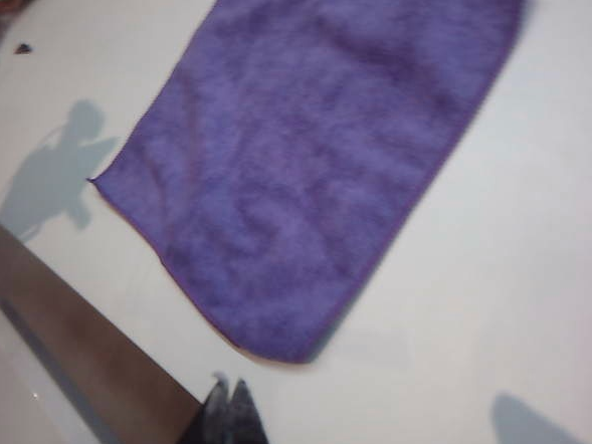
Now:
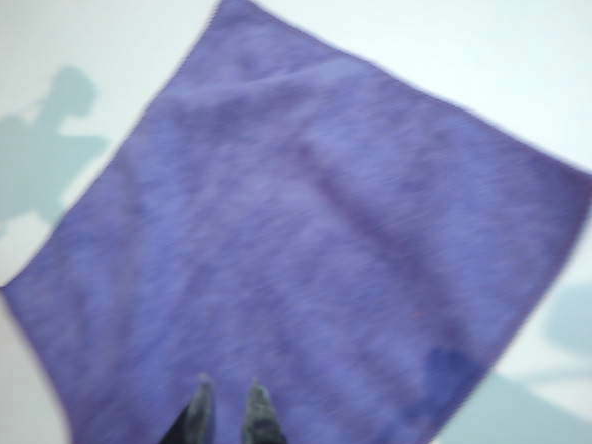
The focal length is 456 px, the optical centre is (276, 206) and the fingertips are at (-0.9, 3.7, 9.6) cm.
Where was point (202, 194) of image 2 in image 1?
[245, 77]
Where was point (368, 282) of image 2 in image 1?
[377, 93]
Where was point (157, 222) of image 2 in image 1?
[213, 102]
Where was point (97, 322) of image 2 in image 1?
[173, 181]
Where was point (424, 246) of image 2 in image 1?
[415, 52]
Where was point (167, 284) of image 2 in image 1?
[225, 141]
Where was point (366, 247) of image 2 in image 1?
[373, 71]
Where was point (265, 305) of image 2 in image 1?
[302, 132]
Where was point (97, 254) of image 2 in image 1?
[168, 140]
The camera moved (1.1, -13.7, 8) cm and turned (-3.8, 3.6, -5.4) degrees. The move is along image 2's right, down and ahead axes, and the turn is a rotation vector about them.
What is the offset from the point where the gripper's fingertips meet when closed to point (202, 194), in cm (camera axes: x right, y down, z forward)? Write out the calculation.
In image 1: (245, 77)
Lens distortion: small
Without the rotation = (245, 77) rotated by (3.8, -3.6, 5.4) degrees = (229, 39)
Parallax in y = 39 − 194 = -155 px
Pixels from centre = 39 − 206 = -167 px
Depth = (focal length × move down − pixels from centre × move ahead) ÷ parallax = (456 × (-13.7) − (-167) × 8) ÷ (-155) = (-6247.2 − (-1336)) ÷ (-155) = -4911.2 ÷ (-155) = 31.7 cm
Right of the camera = (x − centre x) × depth ÷ focal length = (202 − 276) × 31.7 ÷ 456 = -5.1 cm
Down from the camera = (y − centre y) × depth ÷ focal length = (194 − 206) × 31.7 ÷ 456 = -0.8 cm
Offset = (right, down, depth) − fingertips = (-5.1, -0.8, 31.7) − (-0.9, 3.7, 9.6) = (-4.2, -4.5, 22.1) cm
Would the fingertips close on that exact spot? no
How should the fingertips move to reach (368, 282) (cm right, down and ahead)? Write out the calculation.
In image 1: (377, 93)
Lens distortion: small
Without the rotation = (377, 93) rotated by (3.8, -3.6, 5.4) degrees = (361, 71)
Parallax in y = 71 − 282 = -211 px
Pixels from centre = 71 − 206 = -135 px
Depth = (focal length × move down − pixels from centre × move ahead) ÷ parallax = (456 × (-13.7) − (-135) × 8) ÷ (-211) = (-6247.2 − (-1080)) ÷ (-211) = -5167.2 ÷ (-211) = 24.5 cm
Right of the camera = (x − centre x) × depth ÷ focal length = (368 − 276) × 24.5 ÷ 456 = 4.9 cm
Down from the camera = (y − centre y) × depth ÷ focal length = (282 − 206) × 24.5 ÷ 456 = 4.1 cm
Offset = (right, down, depth) − fingertips = (4.9, 4.1, 24.5) − (-0.9, 3.7, 9.6) = (5.8, 0.4, 14.9) cm
Would the fingertips close on that exact spot? no
